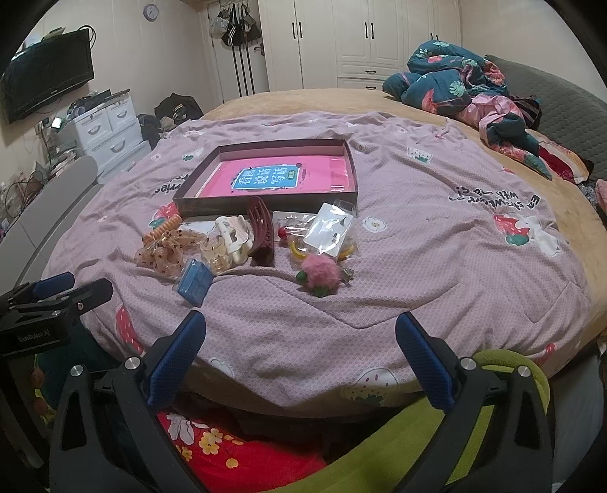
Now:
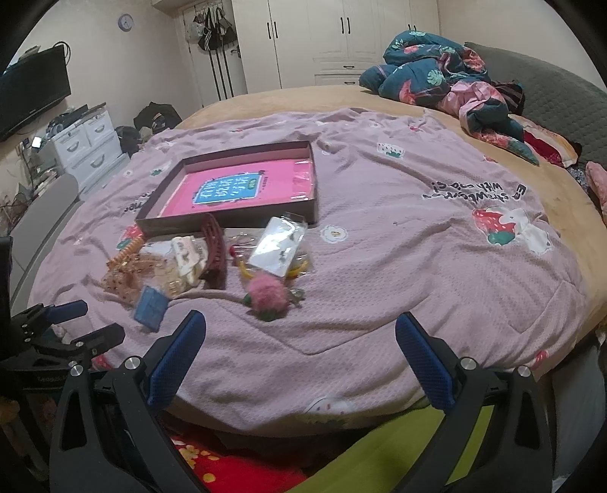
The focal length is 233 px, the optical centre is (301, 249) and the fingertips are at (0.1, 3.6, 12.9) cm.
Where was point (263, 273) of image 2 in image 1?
[317, 252]
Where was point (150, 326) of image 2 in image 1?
[193, 300]
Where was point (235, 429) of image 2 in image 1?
[277, 406]
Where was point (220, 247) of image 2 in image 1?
[269, 228]
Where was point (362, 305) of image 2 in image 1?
[403, 286]
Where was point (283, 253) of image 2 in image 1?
[336, 236]
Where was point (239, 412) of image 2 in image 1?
[284, 387]
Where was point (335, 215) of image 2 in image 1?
[373, 209]
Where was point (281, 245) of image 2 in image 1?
[333, 229]
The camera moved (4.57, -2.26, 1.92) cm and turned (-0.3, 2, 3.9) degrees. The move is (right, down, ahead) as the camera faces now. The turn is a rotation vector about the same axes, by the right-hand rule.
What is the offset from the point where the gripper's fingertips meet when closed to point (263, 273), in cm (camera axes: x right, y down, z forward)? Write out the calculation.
Match in image 1: (317, 252)
Lens distortion: small
Without the rotation = (317, 252) rotated by (0.3, -2, -3.9) degrees = (309, 250)
Shift in x = 309 - 263 = 46 px
Pixels from centre = 309 - 301 = 8 px
Depth = (focal length * move right - pixels from centre * move ahead) / shift = (233 * 4.57 - 8 * 1.92) / 46 = (1064.81 - 15.36) / 46 = 1049.45 / 46 = 22.8 cm
Right of the camera = (x - centre x) * depth / focal length = (263 - 301) * 22.8 / 233 = -3.7 cm
Down from the camera = (y - centre y) * depth / focal length = (273 - 249) * 22.8 / 233 = 2.3 cm
Offset = (right, down, depth) - fingertips = (-3.7, 2.3, 22.8) - (0.1, 3.6, 12.9) = (-3.8, -1.3, 9.9) cm
Would closing now pinch that exact spot? no
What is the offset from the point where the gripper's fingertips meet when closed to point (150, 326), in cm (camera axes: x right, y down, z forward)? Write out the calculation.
Match in image 1: (193, 300)
Lens distortion: too large to triangulate
Estimated depth ≈ 20.8 cm
Right of the camera ≈ -16.6 cm
Down from the camera ≈ 8.5 cm
Offset = (right, down, depth) - fingertips = (-16.6, 8.5, 20.8) - (0.1, 3.6, 12.9) = (-16.7, 4.9, 7.9) cm
Would closing now pinch that exact spot? no
